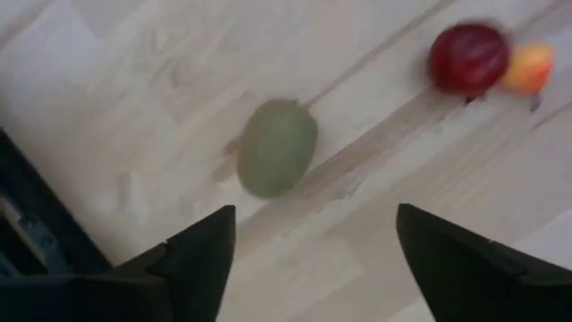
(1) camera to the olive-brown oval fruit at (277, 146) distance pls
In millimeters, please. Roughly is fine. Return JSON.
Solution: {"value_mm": 201}
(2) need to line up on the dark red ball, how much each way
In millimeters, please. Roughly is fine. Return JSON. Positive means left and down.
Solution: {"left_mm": -103, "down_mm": -59}
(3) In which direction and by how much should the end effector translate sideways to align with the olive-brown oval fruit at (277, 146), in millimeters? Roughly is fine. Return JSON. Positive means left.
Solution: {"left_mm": 18}
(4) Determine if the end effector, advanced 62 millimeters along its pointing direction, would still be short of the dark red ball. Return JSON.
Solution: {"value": true}
